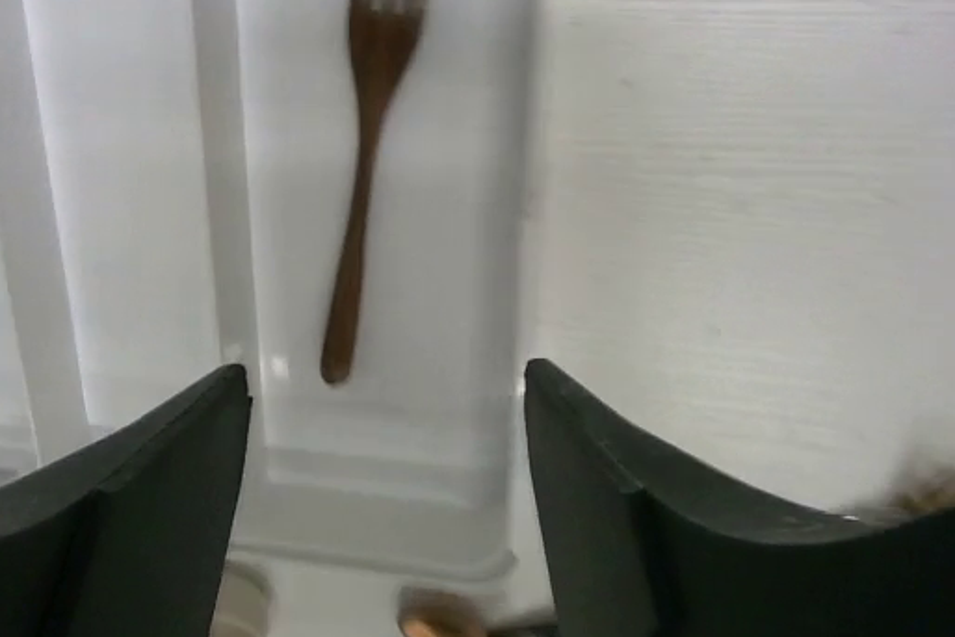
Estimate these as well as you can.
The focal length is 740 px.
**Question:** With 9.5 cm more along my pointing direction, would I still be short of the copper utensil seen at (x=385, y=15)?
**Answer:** yes

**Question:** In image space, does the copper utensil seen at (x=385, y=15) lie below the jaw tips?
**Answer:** no

